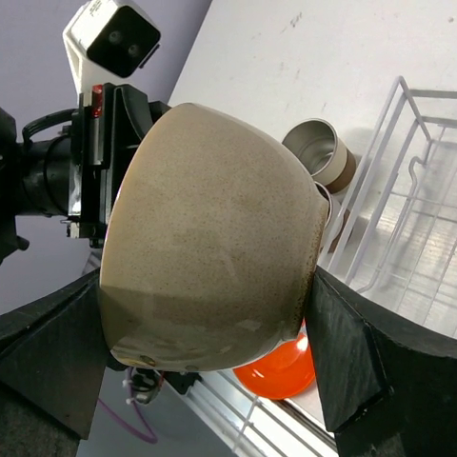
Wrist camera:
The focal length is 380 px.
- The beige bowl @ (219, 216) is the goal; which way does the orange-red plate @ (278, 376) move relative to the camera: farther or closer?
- Closer
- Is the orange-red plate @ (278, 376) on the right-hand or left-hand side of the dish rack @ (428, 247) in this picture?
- Left
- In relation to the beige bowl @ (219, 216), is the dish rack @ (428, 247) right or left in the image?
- Right
